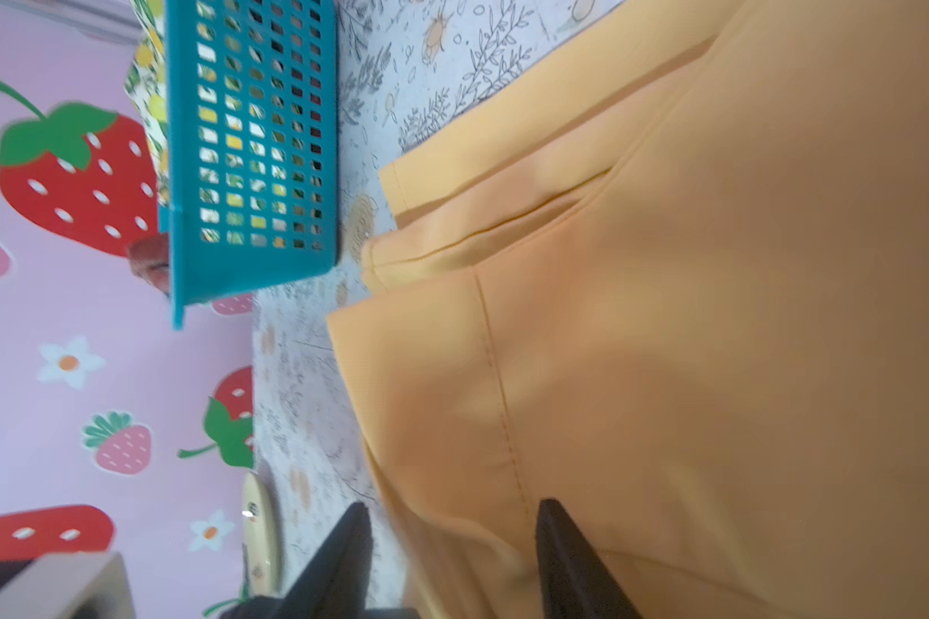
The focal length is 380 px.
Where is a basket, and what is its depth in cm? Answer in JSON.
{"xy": [252, 30], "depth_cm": 23.3}
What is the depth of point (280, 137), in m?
0.252
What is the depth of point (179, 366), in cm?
57.0
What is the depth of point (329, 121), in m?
0.278
